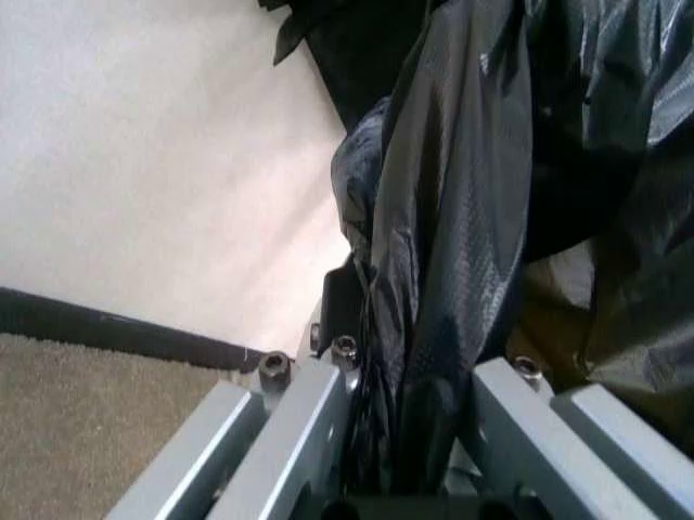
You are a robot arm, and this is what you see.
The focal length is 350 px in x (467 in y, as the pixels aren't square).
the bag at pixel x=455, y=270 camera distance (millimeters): 84
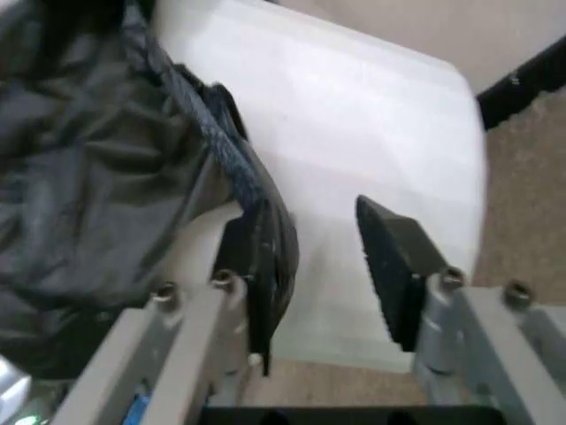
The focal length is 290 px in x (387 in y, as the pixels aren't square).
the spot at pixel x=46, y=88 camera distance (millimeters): 160
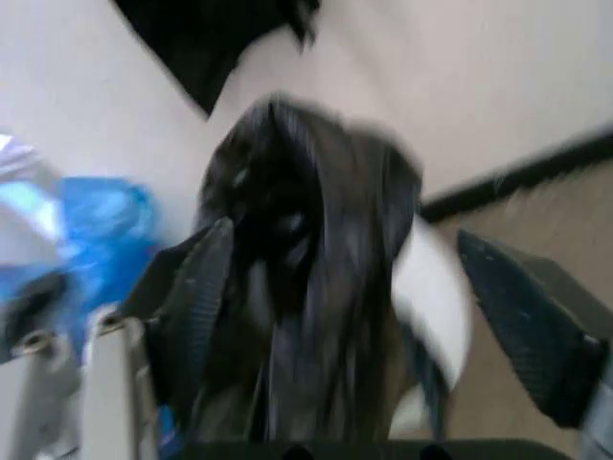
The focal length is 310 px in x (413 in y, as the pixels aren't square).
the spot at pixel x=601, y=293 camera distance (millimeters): 416
